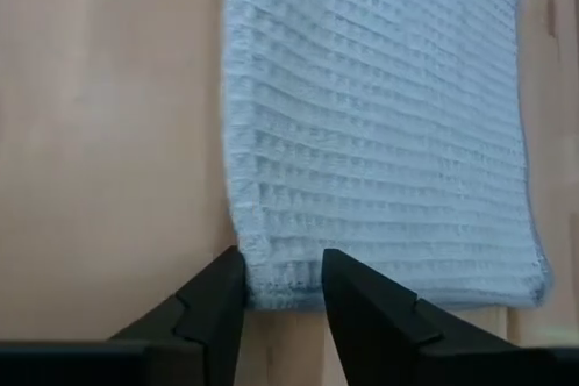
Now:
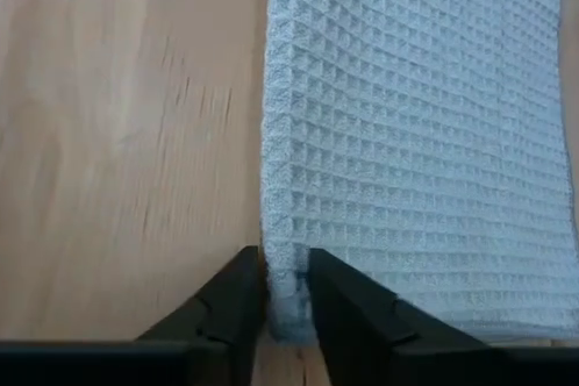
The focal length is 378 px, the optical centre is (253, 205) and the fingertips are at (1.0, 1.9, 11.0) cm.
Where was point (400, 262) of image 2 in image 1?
[363, 231]
